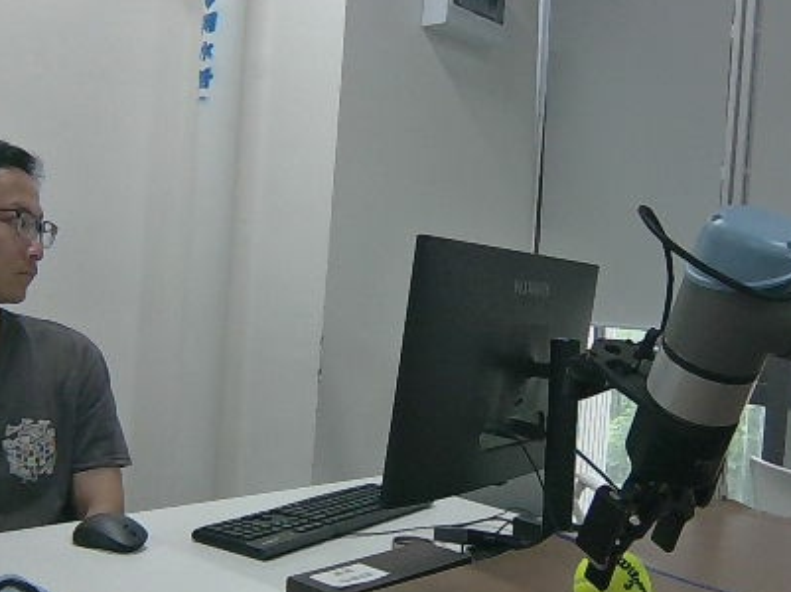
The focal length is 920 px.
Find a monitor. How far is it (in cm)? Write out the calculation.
Location: (500, 316)
Opposite edges: (478, 488), (511, 251)
Size in pixels = √((511 − 478)² + (488 − 251)²) = 239 px
Real size ≈ 31.4 cm
Distance from the camera = focal length × real size ÷ size in pixels = 920 × 31.4 ÷ 239 = 120.9 cm
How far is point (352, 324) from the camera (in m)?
2.491
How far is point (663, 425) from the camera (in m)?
0.689
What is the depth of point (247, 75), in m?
2.584
